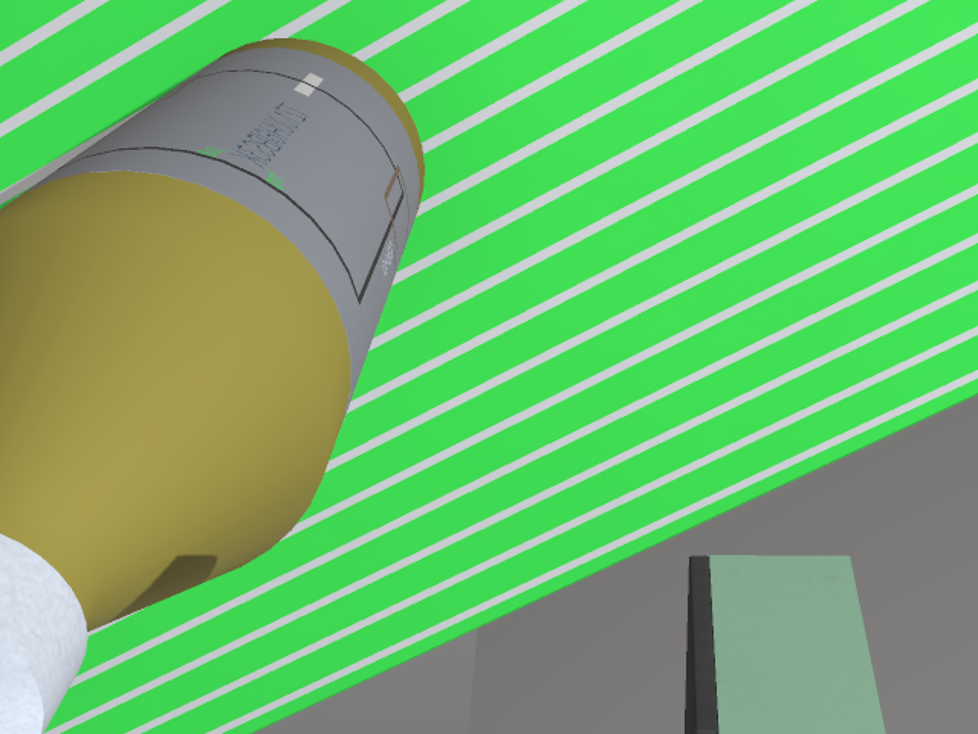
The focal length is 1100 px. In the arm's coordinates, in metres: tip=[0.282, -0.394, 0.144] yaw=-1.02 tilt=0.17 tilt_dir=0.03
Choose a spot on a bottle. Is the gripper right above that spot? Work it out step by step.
Bottle: pixel (179, 346)
Spot straight below the gripper: (464, 82)
Offset right in the picture ≈ -0.029 m
Offset up in the picture ≈ -0.003 m
Picture right, in the arm's axes = (cos(yaw), sin(yaw)) = (cos(-1.02), sin(-1.02)) = (0.523, -0.852)
Picture up, in the arm's axes = (-sin(yaw), cos(yaw)) = (0.852, 0.523)
Move = offset right × picture right + offset up × picture up = -0.029 × (0.523, -0.852) + (-0.003) × (0.852, 0.523) = (-0.018, 0.023) m
Goal = tip + move = (0.282, -0.394) + (-0.018, 0.023) = (0.264, -0.371) m
Length of the move = √((-0.018)² + 0.023²) = 0.029 m
Lined up (within 0.02 m)? 0.029 ≥ 0.02, so no
